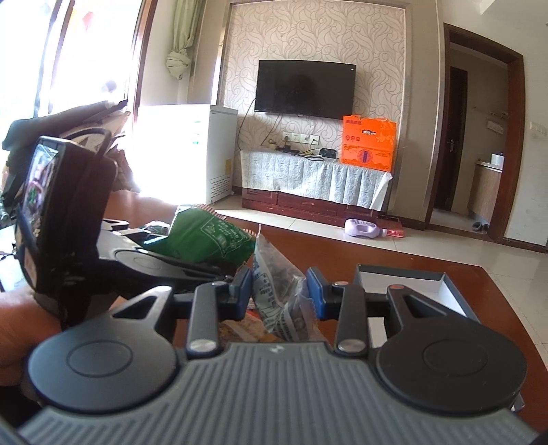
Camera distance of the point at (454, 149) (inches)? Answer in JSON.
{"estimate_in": 112.8}
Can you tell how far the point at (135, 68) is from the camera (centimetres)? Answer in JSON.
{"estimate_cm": 182.4}
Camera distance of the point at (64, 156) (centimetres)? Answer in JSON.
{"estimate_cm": 9.1}
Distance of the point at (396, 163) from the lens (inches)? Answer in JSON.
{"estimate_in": 81.7}
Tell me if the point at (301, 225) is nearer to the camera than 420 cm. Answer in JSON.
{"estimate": true}
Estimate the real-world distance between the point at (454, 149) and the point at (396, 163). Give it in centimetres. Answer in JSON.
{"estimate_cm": 167.0}
